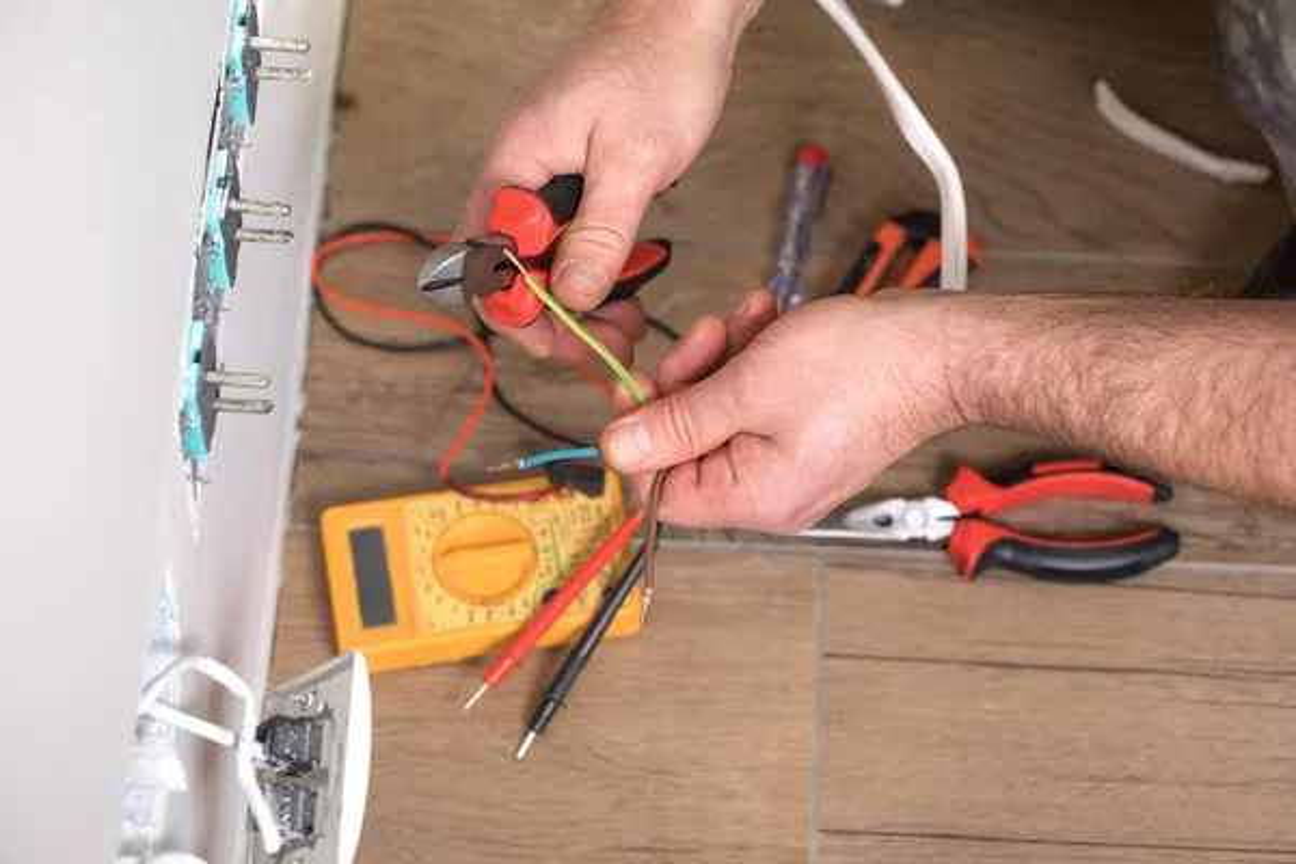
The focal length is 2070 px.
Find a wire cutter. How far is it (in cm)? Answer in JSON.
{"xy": [1003, 543], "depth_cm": 87.0}
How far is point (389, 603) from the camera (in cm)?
85.6
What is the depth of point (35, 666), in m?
0.524
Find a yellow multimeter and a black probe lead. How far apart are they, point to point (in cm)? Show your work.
Yellow multimeter: pixel (465, 571), depth ≈ 86.5 cm
Black probe lead: pixel (582, 653), depth ≈ 85.0 cm
Difference across the image ≈ 5.9 cm
Depth difference = 86.5 − 85.0 = 1.5 cm
Total distance = √(difference across the image² + depth difference²) = √(5.9² + 1.5²) = 6.1 cm
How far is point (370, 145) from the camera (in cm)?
96.5
